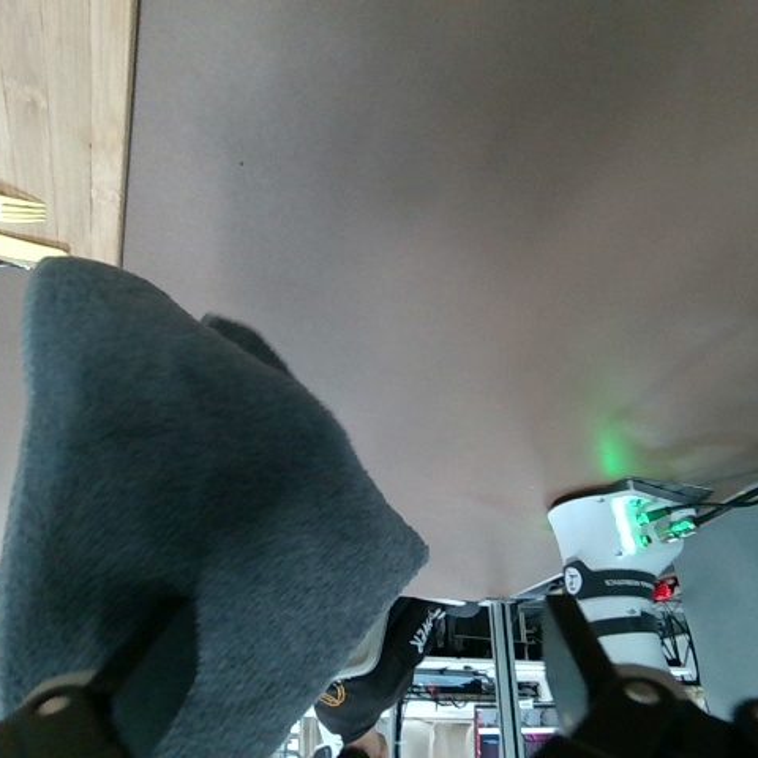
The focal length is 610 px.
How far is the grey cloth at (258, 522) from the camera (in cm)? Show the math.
Actual span ≈ 11.1 cm
Endpoints: (13, 497), (419, 539)
Span in the image = sqrt((419 - 13)^2 + (539 - 497)^2) = 408 px
Depth = focal length * actual span / span in the image = 610 * 11.1 / 408 = 16.6 cm
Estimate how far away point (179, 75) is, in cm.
35.3
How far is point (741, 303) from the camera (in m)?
0.531
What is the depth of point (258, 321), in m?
0.545
